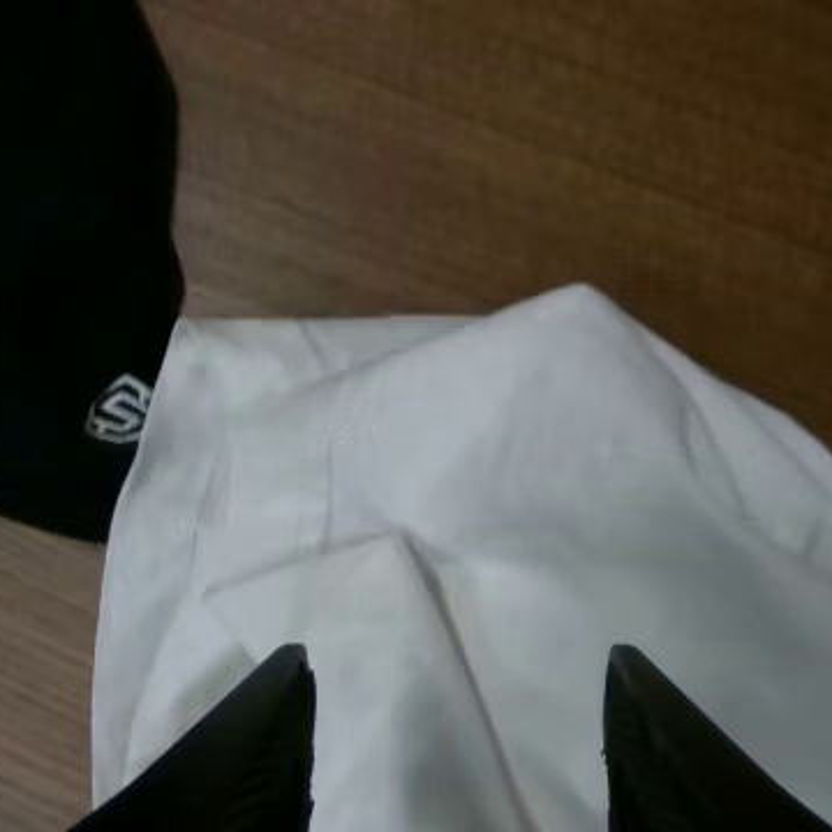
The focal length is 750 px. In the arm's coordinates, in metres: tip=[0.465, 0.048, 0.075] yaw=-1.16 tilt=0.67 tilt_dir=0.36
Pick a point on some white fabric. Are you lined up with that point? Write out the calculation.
White fabric: pixel (451, 498)
Where the gripper would land if lowered straight down: (443, 634)
Gap right in the image ~ 0.001 m
Gap up in the image ~ 0.032 m
Image right, in the arm's axes = (cos(yaw), sin(yaw)) = (cos(-1.16), sin(-1.16)) = (0.399, -0.917)
Image up, in the arm's axes = (-sin(yaw), cos(yaw)) = (0.917, 0.399)
Move = gap right * image right + gap up * image up = 0.001 * (0.399, -0.917) + 0.032 * (0.917, 0.399) = (0.030, 0.012) m
Goal = tip + move = (0.465, 0.048) + (0.030, 0.012) = (0.495, 0.060) m
Distance to move = sqrt(0.030**2 + 0.012**2) = 0.032 m
Lined up (within 0.02 m)? 0.032 >= 0.02, so no
